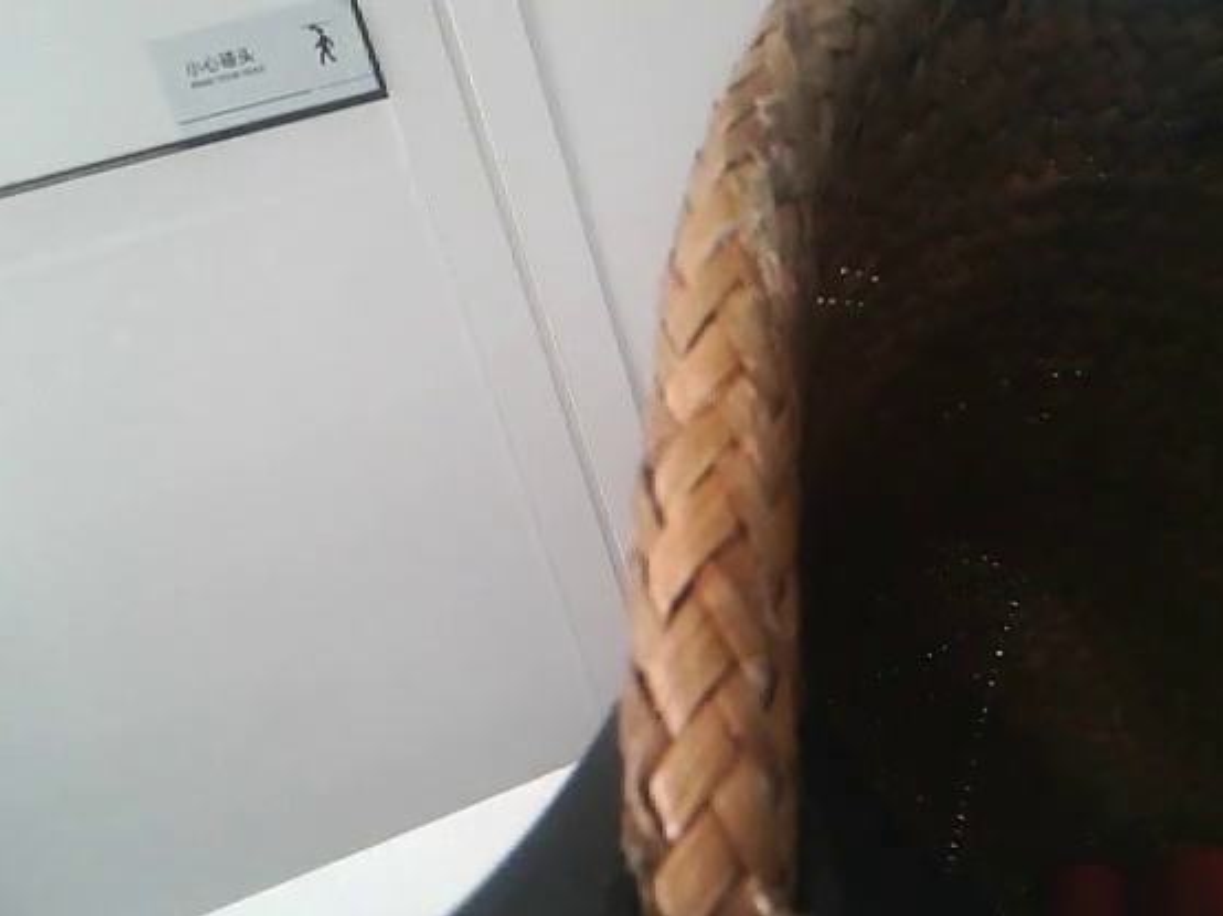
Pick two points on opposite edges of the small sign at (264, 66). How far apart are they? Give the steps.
True size ≈ 14.1 cm
Edge pixels: (166, 91), (366, 41)
Apparent size = √((366 - 166)² + (91 - 41)²) = 206 px
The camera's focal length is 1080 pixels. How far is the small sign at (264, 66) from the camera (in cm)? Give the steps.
Depth = focal length × true size / apparent size = 1080 × 14.1 / 206 = 73.9 cm
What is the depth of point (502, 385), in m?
0.94
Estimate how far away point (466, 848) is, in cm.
58.7
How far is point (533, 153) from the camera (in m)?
0.87
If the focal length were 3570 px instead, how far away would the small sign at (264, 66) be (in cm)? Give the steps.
Depth = focal length × true size / apparent size = 3570 × 14.1 / 206 = 244.4 cm
